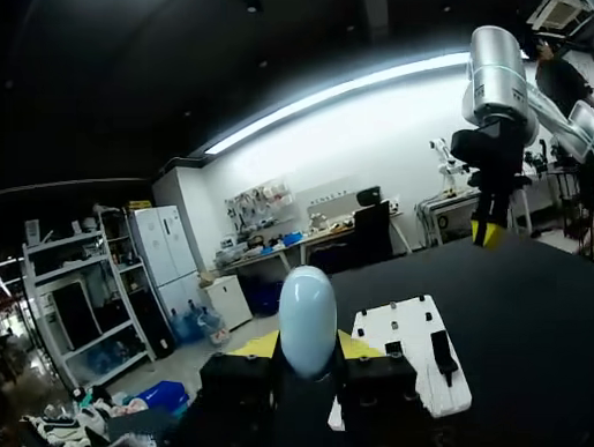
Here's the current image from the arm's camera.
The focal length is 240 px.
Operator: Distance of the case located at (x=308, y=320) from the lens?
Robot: 0.09 m
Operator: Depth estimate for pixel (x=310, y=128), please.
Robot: 3.41 m
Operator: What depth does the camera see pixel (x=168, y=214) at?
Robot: 3.31 m
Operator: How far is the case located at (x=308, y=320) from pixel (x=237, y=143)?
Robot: 4.17 m
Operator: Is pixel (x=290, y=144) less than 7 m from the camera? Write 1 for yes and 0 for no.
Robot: 1
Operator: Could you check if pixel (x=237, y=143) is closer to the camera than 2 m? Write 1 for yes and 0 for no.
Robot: 0
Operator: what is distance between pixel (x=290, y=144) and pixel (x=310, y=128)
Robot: 0.40 m
